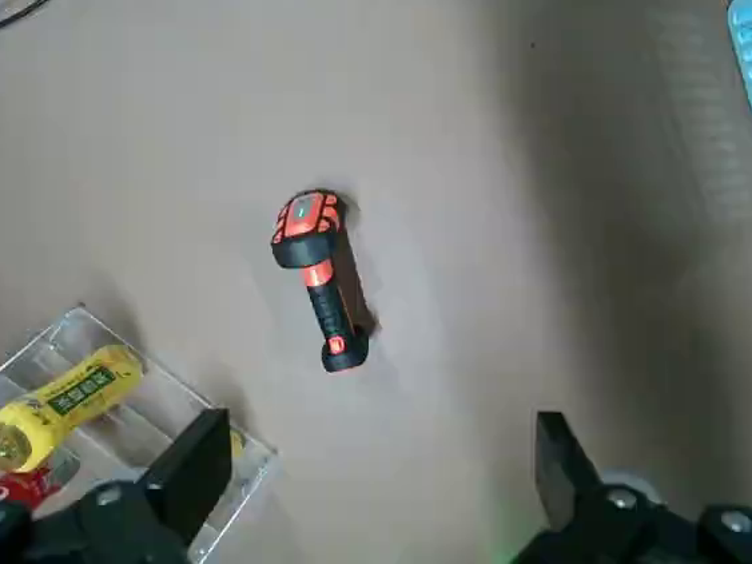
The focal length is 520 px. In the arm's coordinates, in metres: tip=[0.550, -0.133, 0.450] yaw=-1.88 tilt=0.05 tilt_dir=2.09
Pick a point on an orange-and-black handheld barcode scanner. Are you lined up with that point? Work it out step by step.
Orange-and-black handheld barcode scanner: at (309, 226)
Going straight down, the gripper lands at: (426, 230)
Offset right in the picture ≈ -0.118 m
Offset up in the picture ≈ 0.014 m
Picture right, in the arm's axes = (cos(yaw), sin(yaw)) = (cos(-1.88), sin(-1.88)) = (-0.304, -0.953)
Picture up, in the arm's axes = (-sin(yaw), cos(yaw)) = (0.953, -0.304)
Move = offset right · picture right + offset up · picture up = -0.118 · (-0.304, -0.953) + 0.014 · (0.953, -0.304) = (0.049, 0.108) m
Goal = tip + move = (0.550, -0.133) + (0.049, 0.108) = (0.599, -0.025) m
Length of the move = √(0.049² + 0.108²) = 0.119 m
Lined up (within 0.02 m)? 0.119 ≥ 0.02, so no
